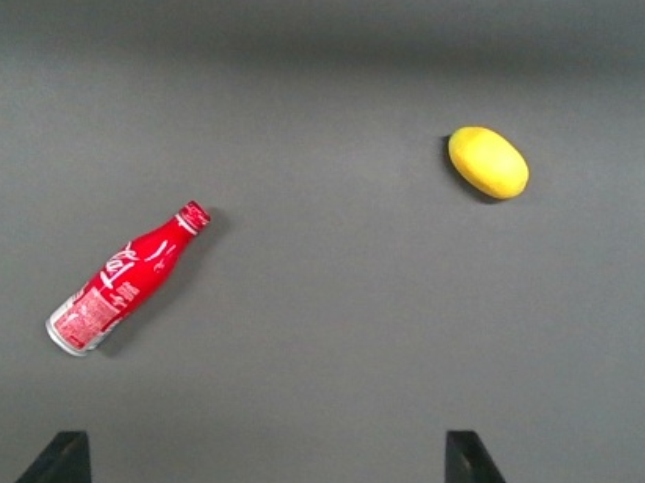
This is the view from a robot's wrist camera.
**Camera-to-pixel 294,63 range?**
0.592 meters, roughly.

**camera to pixel 477,19 distance pls**
Estimated at 0.597 meters.

**For this image, determine the depth of pixel 273,204.**
Close to 0.600 meters.

